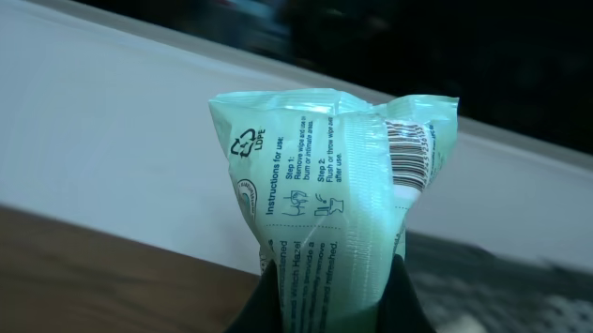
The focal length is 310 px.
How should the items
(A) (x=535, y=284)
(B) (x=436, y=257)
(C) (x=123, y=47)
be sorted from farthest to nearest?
(C) (x=123, y=47), (A) (x=535, y=284), (B) (x=436, y=257)

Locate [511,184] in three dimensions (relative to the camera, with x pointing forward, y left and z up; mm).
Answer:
(461, -331, -27)

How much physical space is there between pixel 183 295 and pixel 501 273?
0.458m

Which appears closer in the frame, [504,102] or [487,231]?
[504,102]

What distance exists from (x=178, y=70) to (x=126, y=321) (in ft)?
1.210

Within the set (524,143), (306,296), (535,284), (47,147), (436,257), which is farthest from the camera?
(47,147)

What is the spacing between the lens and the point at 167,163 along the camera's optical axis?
1.619 feet

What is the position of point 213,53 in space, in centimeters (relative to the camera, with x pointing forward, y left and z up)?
(45.2, 12.3, 16.7)

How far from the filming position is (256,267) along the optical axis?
576 mm

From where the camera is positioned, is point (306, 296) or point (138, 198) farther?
point (138, 198)

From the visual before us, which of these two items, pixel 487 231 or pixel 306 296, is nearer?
pixel 306 296

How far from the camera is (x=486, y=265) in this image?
331 millimetres

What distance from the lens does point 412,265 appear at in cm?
32.2

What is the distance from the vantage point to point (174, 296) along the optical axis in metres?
0.494

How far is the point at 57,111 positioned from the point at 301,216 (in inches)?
21.74

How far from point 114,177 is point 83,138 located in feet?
0.254

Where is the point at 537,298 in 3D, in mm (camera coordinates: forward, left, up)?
(362, -291, -160)

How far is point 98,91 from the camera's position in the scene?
0.449m

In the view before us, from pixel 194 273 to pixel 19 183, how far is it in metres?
0.348

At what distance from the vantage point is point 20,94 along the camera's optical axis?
0.460 m

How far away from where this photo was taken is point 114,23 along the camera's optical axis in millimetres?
438

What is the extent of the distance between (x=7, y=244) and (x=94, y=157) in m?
0.196

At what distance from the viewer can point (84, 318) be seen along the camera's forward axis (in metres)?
0.427
